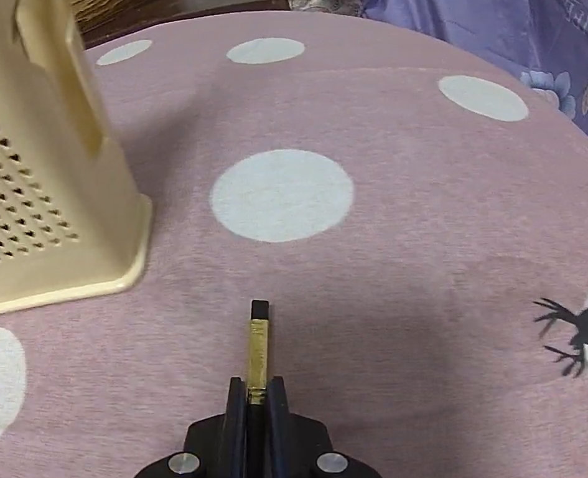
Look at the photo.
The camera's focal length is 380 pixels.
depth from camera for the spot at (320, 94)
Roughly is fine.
25cm

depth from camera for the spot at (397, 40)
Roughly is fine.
32cm

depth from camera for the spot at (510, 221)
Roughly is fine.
17cm

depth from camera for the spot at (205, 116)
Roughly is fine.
25cm

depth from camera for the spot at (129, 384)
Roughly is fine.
13cm

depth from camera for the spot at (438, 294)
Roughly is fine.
15cm

